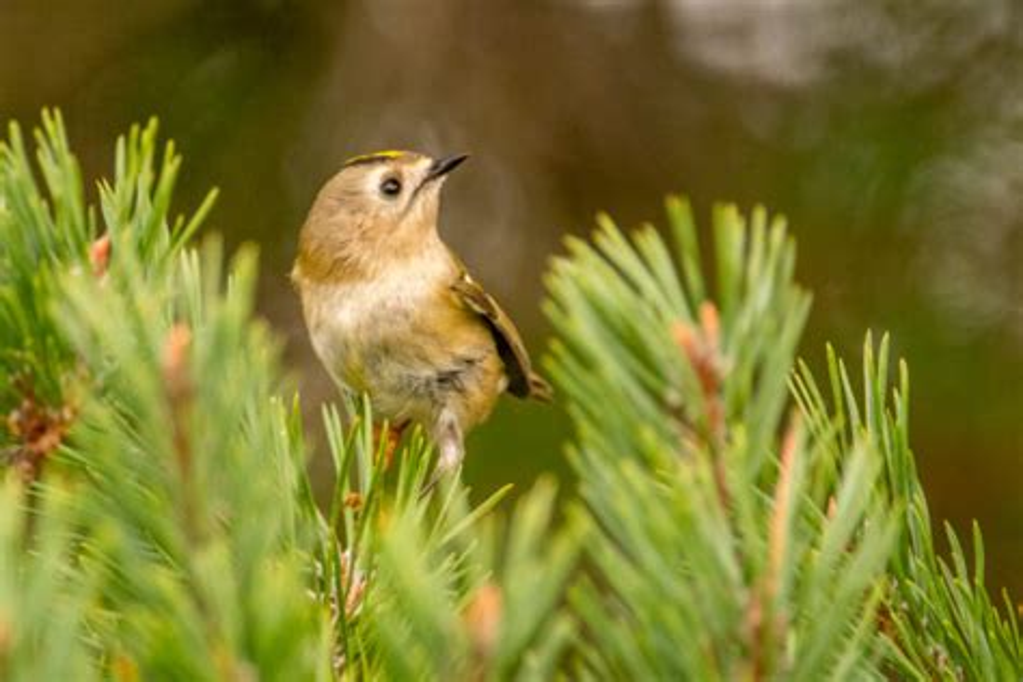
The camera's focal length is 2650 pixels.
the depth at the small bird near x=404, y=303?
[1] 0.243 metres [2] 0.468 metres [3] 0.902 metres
2
